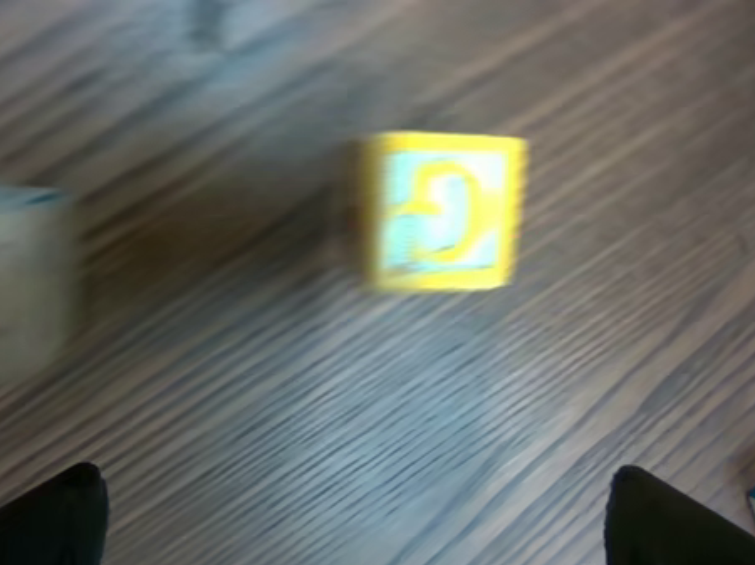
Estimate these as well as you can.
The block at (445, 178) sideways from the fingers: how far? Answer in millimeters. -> Something like 18 millimeters to the right.
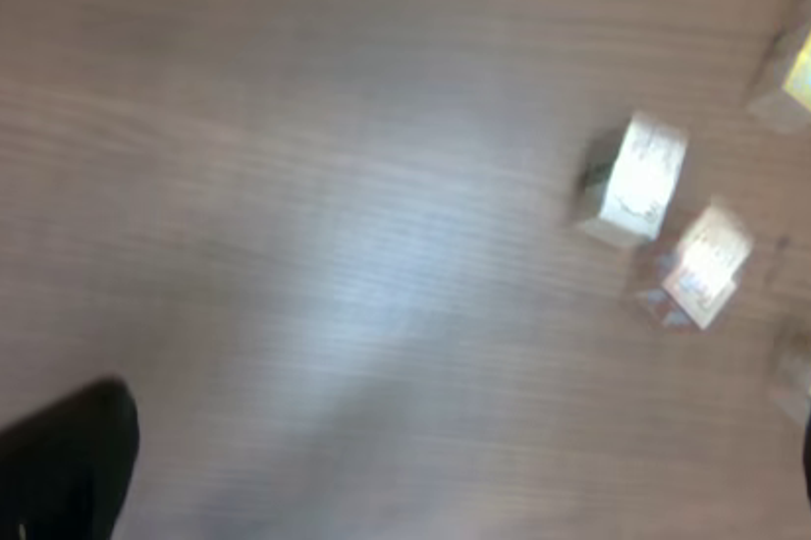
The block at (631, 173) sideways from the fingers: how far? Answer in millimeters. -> Something like 79 millimeters to the right.
